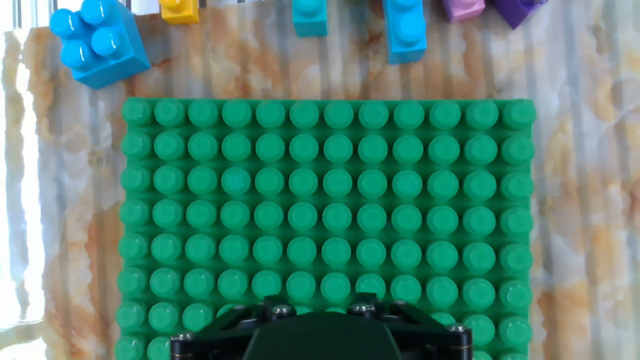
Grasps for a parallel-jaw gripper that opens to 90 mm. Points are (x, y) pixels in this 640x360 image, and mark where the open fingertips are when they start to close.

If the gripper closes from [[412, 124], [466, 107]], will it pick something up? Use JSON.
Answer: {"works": false, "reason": "blocked"}

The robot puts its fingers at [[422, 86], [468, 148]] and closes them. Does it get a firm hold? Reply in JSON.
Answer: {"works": false, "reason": "blocked"}

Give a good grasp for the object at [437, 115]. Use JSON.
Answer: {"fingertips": [[427, 151], [463, 83]]}

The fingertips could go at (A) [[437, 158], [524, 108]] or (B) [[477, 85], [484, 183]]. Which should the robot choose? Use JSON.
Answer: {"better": "B", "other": "slips"}

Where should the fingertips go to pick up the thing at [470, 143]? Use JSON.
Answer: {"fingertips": [[472, 175], [484, 92]]}

